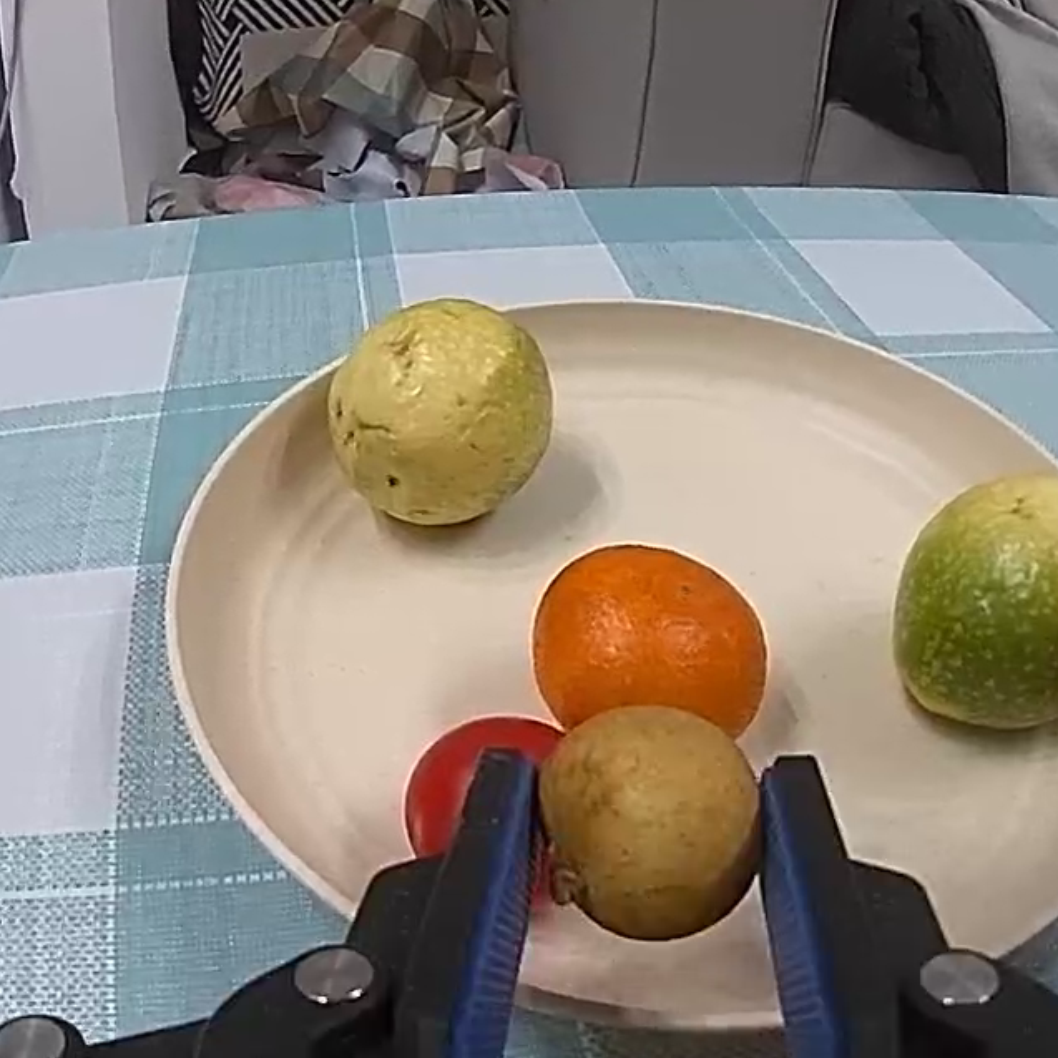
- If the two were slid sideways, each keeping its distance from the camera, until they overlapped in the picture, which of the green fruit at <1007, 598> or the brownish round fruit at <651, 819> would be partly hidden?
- The green fruit
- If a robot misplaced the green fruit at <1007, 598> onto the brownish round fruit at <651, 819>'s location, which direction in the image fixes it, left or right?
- Right
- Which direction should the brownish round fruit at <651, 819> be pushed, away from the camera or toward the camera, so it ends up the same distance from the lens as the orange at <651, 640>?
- Away from the camera
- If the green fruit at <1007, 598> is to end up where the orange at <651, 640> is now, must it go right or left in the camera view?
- Left
